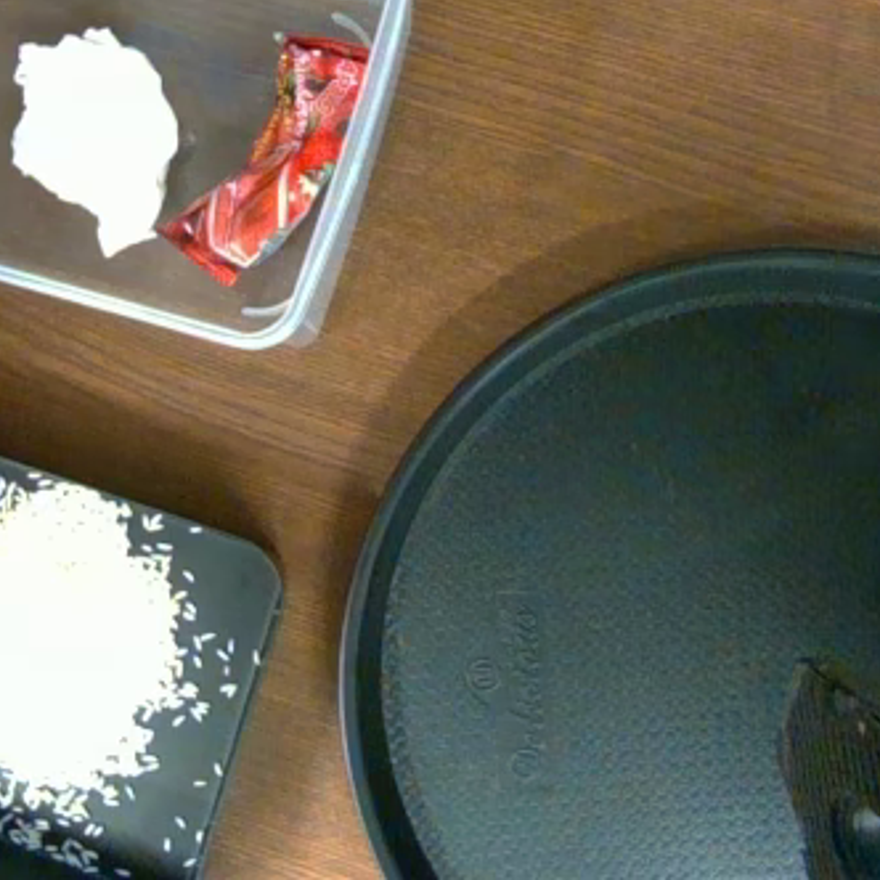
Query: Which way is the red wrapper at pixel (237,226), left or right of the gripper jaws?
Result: left
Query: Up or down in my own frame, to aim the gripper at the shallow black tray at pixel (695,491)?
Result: down
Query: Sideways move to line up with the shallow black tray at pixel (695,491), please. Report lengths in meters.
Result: right: 0.140
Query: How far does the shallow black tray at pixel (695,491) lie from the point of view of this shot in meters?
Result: 0.372
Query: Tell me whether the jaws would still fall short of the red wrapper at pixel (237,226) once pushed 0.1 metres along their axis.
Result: Yes
